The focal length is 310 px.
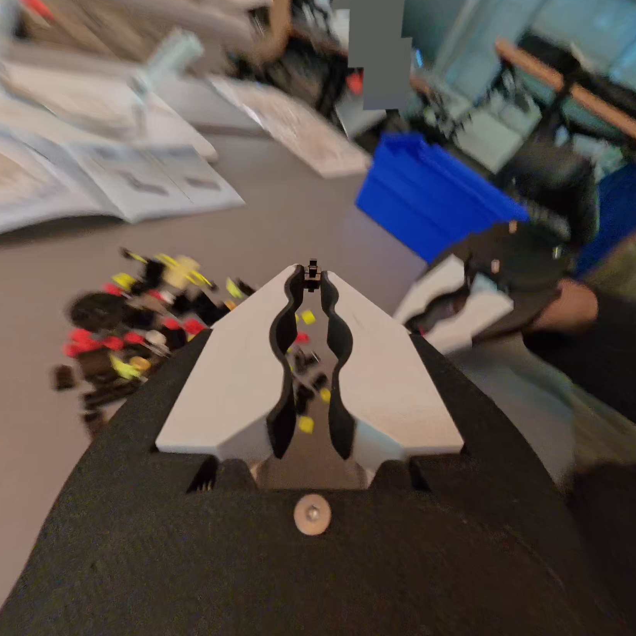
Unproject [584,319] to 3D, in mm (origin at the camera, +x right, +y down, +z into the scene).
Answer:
(235, -1, 274)

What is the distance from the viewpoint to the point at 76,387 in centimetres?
17.2

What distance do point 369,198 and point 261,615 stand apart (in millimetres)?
486

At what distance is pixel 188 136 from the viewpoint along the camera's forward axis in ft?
1.26

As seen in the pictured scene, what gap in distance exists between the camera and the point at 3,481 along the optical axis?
13.9 centimetres

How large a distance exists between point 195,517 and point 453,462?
48 millimetres

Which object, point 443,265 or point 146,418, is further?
point 443,265

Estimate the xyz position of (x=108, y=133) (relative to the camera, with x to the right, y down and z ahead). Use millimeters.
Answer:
(-218, -195, 314)

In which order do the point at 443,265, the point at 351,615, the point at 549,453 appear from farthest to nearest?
the point at 549,453, the point at 443,265, the point at 351,615

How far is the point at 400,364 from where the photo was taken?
8.5cm

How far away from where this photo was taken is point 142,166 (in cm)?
30.6

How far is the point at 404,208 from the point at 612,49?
7.21 m

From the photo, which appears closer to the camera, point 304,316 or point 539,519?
point 539,519

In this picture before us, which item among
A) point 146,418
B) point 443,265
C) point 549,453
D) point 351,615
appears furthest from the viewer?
point 549,453

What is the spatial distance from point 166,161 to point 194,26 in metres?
0.13

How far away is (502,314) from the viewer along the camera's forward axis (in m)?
0.23

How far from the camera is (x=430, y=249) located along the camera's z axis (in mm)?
456

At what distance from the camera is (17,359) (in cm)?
16.7

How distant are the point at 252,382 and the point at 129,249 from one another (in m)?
0.22

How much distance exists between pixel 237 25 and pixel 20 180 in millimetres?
224

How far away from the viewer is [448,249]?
278 mm

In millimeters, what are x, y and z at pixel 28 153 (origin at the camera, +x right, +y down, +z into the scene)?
(-218, -126, 227)
